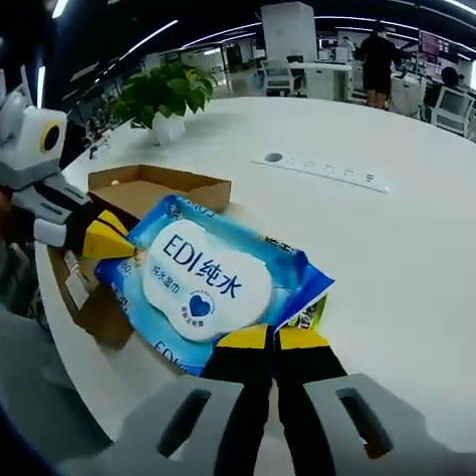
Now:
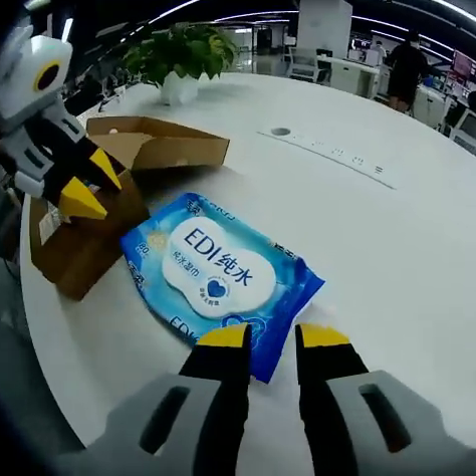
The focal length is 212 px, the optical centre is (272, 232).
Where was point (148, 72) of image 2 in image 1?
[134, 117]
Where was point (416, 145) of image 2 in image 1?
[401, 141]
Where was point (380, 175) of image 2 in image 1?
[372, 182]
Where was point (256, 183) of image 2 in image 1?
[262, 214]
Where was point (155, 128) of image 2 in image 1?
[154, 175]
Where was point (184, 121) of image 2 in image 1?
[180, 163]
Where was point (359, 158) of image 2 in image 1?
[350, 170]
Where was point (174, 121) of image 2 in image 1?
[172, 166]
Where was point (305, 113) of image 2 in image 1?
[292, 133]
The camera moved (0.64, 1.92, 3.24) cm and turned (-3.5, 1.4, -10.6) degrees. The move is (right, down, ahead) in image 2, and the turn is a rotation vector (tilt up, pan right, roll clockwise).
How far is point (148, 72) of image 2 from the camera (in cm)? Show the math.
In image 1: (134, 117)
Lens distortion: too large to triangulate
Estimated depth ≈ 42.8 cm
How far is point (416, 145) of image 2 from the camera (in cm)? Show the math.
In image 1: (401, 141)
Lens distortion: too large to triangulate
Estimated depth ≈ 44.2 cm
